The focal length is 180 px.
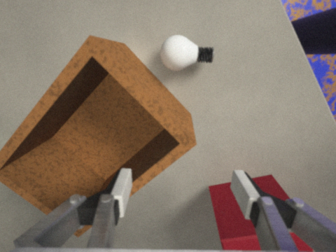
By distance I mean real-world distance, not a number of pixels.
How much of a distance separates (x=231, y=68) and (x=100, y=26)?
0.366 ft

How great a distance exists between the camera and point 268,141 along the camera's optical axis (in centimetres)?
17.4

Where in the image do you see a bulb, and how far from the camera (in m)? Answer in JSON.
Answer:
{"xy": [183, 53], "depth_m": 0.129}

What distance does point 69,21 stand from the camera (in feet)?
0.486

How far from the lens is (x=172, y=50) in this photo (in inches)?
5.04

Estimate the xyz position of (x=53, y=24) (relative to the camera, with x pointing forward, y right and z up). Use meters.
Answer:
(0.150, -0.093, 0.083)

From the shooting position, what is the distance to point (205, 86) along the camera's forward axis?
16.0cm

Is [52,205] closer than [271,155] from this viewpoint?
Yes

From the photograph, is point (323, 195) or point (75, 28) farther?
point (323, 195)

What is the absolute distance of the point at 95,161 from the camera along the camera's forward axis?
0.190 meters

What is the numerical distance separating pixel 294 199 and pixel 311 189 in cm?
13.4

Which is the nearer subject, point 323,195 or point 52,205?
point 52,205

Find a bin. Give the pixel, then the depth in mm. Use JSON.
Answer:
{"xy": [95, 129], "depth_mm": 177}

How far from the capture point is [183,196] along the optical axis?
0.664 feet

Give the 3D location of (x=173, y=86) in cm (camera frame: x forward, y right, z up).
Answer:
(16.1, 0.5, 3.5)

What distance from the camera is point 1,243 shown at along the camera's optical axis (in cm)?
24.9

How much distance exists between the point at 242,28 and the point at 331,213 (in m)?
0.211

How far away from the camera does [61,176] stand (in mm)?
161

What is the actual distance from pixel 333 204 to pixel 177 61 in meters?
0.219
